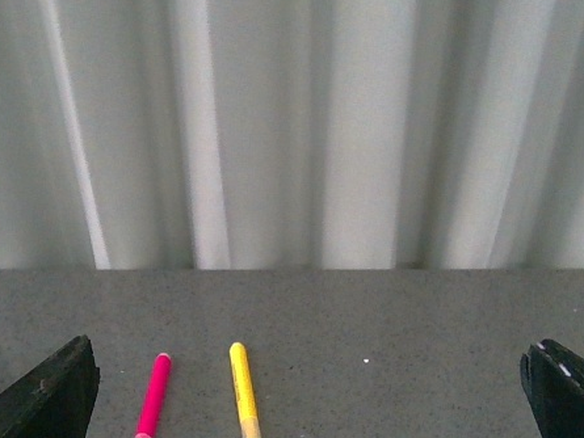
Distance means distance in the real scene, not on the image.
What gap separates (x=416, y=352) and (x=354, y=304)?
93mm

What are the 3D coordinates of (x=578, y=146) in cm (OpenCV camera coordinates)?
(33.7, -8.5, 63.8)

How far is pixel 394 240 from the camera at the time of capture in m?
0.656

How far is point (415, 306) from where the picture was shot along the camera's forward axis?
59.1 centimetres

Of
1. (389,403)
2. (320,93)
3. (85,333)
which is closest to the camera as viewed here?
(389,403)

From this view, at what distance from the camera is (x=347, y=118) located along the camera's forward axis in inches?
22.80

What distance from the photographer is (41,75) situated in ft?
1.932

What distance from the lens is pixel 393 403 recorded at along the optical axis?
1.522 ft

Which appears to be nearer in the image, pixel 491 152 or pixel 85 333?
pixel 85 333

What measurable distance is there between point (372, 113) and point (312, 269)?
203mm

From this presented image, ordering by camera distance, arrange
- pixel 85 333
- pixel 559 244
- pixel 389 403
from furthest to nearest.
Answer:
pixel 559 244 > pixel 85 333 > pixel 389 403

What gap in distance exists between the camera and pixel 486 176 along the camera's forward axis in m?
0.610

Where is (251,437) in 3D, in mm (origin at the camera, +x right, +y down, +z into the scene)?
(-33, 179, 419)

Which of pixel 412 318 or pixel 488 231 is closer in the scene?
pixel 412 318

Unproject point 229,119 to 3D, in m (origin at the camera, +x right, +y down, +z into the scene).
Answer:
(-0.068, -0.106, 0.561)

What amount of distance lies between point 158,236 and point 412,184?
1.081 feet

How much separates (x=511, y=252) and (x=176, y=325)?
0.434 m

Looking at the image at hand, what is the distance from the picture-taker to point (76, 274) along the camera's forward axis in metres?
0.636

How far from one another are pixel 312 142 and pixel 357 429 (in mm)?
327

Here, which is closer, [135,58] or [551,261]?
[135,58]

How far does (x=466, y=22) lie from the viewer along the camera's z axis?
0.573 metres

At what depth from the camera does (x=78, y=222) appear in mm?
662

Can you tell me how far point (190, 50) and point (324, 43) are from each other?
0.141 meters
